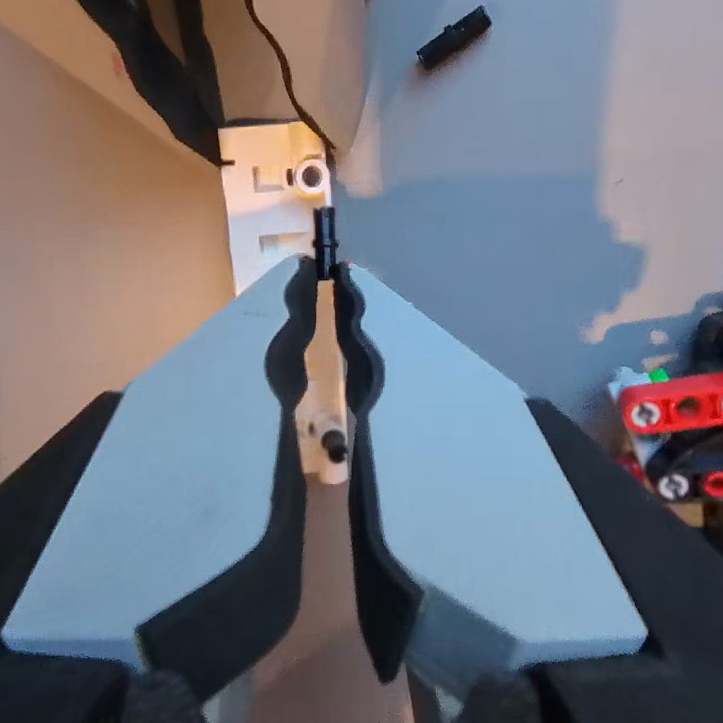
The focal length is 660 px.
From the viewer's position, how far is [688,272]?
0.490 ft

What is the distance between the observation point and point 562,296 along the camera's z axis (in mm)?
156

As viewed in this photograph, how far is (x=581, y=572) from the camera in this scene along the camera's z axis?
0.241 ft

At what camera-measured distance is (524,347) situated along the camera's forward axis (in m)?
0.16

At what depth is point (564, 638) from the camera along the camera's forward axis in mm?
67

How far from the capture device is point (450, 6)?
14.1cm

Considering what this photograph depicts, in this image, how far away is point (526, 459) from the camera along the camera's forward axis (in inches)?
3.43

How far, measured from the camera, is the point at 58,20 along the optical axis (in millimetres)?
111
